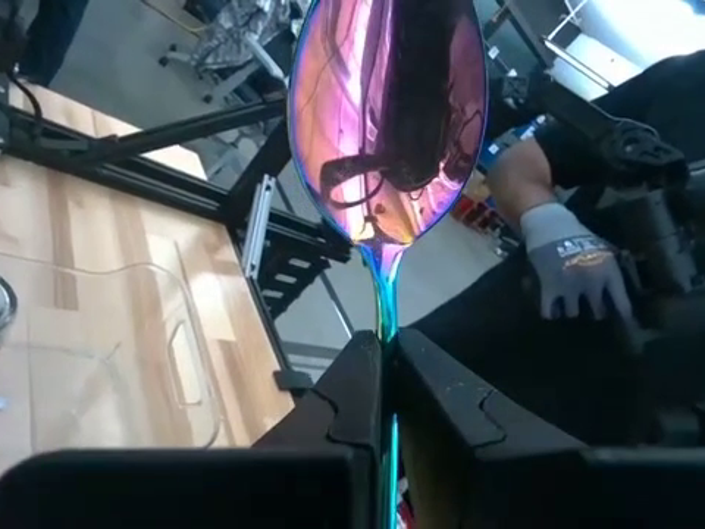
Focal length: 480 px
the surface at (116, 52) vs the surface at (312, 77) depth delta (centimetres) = 289.0
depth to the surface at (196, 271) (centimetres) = 60.4
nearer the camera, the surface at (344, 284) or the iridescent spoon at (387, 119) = iridescent spoon at (387, 119)
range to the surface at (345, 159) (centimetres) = 10.3
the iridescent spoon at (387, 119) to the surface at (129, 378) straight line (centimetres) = 41.2
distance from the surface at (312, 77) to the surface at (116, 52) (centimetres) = 350.6
